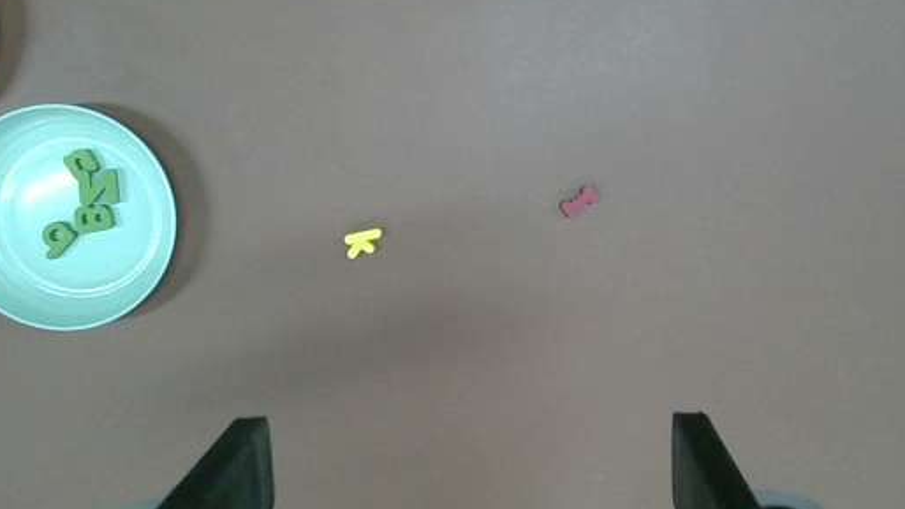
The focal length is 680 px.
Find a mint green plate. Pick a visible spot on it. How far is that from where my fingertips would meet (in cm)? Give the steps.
Where the fingertips would meet: pixel (472, 425), depth ≈ 16.4 cm
Mint green plate: pixel (14, 187), depth ≈ 60.0 cm
Forward = object depth - fingertip depth = 60.0 - 16.4 = 43.6 cm
Right of the fingertips ≈ -43.6 cm
Down from the fingertips ≈ -5.1 cm
Straight-line distance = √(forward² + right² + down²) = √(43.6² + (-43.6)² + (-5.1)²) = 61.9 cm
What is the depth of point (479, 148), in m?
0.618
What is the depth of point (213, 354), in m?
0.626
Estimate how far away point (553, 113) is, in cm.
61.7
